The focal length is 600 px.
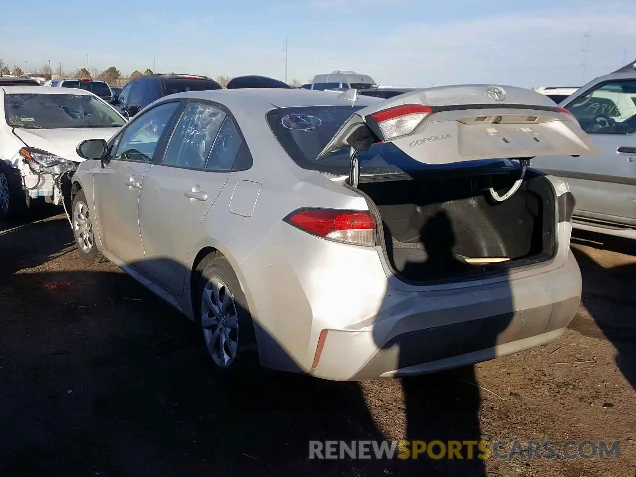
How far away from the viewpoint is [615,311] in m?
4.87

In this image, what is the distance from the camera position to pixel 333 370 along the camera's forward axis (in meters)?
2.88

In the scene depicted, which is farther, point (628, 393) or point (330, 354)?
point (628, 393)

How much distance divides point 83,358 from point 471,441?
2455 millimetres

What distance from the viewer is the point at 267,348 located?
10.2ft

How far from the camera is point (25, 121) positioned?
313 inches

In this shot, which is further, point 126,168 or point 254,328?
point 126,168

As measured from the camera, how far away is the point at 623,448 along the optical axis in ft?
9.93

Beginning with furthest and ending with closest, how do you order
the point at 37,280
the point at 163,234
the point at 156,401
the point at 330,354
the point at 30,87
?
1. the point at 30,87
2. the point at 37,280
3. the point at 163,234
4. the point at 156,401
5. the point at 330,354

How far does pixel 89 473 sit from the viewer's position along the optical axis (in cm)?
276

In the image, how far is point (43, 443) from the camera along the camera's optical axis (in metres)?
2.97

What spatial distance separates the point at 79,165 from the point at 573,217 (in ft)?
16.1

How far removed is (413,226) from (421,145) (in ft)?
4.77

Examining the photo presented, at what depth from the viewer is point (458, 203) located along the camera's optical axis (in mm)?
4031

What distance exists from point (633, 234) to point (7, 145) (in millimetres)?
7156

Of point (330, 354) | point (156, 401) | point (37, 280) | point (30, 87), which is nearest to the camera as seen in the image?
point (330, 354)

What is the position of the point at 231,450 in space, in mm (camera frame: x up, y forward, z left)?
(-1033, 2939, 418)

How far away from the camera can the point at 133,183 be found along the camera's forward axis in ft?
14.6

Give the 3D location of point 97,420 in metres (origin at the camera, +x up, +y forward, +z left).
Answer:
(-0.96, 3.19, 1.16)

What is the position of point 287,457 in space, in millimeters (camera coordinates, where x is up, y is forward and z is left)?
(-1052, 2906, 148)

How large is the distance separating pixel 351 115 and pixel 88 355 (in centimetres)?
238

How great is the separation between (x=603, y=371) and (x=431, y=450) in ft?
5.09

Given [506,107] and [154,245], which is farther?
[154,245]
